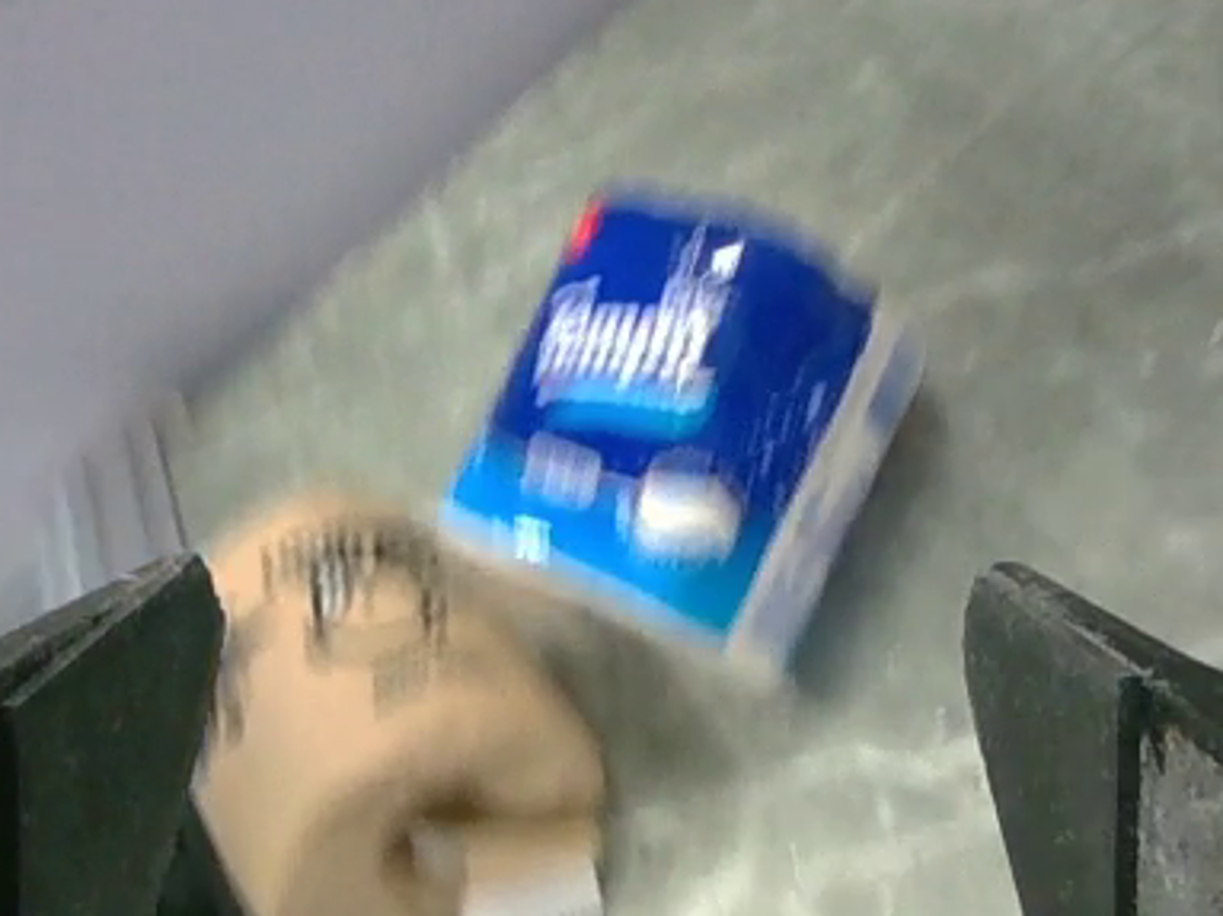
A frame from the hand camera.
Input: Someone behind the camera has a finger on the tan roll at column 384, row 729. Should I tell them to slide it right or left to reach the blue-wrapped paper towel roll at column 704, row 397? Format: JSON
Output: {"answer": "right"}
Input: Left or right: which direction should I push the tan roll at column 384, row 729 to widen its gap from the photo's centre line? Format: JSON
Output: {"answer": "left"}
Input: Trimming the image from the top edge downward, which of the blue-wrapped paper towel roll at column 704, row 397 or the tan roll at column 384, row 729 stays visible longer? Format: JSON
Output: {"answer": "the tan roll"}
